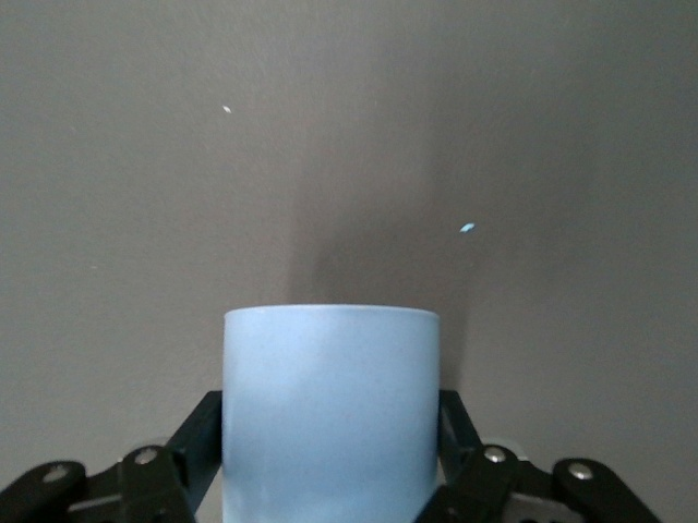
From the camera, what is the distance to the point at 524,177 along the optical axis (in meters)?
0.238

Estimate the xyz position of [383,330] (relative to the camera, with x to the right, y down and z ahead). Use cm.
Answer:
(0.9, 1.8, 11.6)

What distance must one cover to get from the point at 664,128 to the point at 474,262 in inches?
5.36

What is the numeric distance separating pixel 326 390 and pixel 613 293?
0.200 meters

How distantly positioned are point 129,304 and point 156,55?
0.140m

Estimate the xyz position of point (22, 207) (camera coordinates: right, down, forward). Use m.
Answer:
(-0.181, -0.031, 0.230)

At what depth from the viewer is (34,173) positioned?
0.757ft

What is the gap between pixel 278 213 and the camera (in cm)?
23.3

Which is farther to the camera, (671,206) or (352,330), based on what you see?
(671,206)

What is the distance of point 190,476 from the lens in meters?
0.119

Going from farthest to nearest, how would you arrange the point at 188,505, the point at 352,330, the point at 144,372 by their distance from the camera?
1. the point at 144,372
2. the point at 352,330
3. the point at 188,505

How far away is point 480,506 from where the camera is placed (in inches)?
3.31

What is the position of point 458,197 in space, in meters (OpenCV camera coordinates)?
(0.060, -0.037, 0.236)

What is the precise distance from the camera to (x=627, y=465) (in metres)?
0.233

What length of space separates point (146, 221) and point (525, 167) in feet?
0.701

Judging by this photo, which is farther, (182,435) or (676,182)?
(676,182)

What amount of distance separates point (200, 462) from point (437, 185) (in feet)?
0.583

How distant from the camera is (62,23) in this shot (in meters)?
0.234

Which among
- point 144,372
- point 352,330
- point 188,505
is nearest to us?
point 188,505

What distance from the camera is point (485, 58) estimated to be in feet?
0.787

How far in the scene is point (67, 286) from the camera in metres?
0.229

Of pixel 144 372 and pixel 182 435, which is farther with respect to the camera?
pixel 144 372

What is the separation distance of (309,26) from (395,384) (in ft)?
0.689
